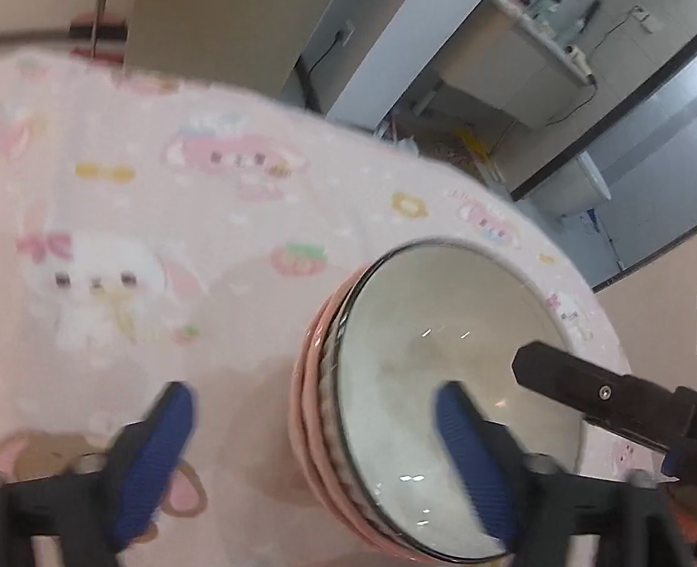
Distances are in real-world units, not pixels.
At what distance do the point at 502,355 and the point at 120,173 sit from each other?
21.6 centimetres

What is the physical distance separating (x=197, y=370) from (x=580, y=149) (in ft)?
7.110

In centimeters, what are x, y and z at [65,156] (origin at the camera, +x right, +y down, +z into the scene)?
(-15.6, -7.2, 16.2)

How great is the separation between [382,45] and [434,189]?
1.068 m

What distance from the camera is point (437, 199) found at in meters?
0.313

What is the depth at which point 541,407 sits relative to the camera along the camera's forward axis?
154mm

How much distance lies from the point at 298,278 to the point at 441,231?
138 millimetres

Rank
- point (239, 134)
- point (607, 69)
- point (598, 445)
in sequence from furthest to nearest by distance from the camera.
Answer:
point (607, 69)
point (598, 445)
point (239, 134)

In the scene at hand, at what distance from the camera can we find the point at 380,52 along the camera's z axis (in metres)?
1.137

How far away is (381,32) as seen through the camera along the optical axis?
106.5 cm

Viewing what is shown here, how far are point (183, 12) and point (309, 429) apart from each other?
1064 millimetres

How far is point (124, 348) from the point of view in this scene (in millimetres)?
145

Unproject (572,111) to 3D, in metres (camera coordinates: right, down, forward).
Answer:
(1.163, -0.867, 1.577)

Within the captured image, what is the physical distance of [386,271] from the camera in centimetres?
13.1

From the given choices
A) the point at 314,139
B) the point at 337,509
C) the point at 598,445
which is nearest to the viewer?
the point at 337,509

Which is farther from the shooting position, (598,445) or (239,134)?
(598,445)

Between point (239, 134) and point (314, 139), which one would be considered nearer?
point (239, 134)

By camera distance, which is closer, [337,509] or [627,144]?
[337,509]

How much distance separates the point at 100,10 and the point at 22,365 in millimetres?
1286

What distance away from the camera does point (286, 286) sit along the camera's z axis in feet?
0.665

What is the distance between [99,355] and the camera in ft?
0.452

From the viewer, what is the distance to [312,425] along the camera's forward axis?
10.5 cm

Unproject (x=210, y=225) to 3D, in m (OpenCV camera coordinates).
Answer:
(-0.073, -0.031, 0.195)
